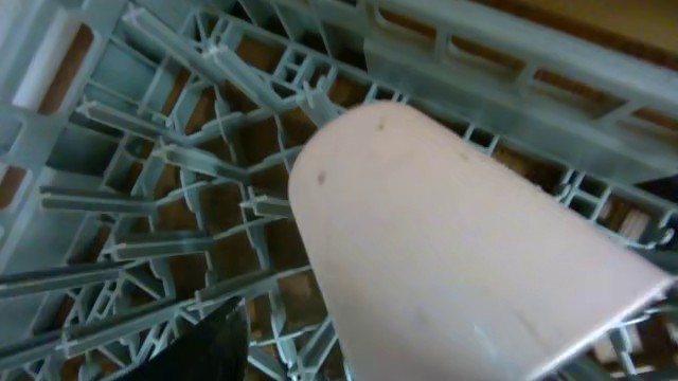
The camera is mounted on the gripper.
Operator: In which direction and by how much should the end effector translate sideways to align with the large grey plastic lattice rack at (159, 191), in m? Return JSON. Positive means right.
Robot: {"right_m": -0.131}
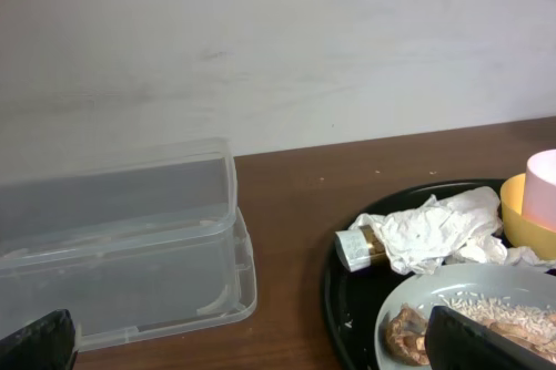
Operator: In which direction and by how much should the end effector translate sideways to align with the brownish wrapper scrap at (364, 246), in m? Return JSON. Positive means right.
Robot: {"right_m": 0.101}
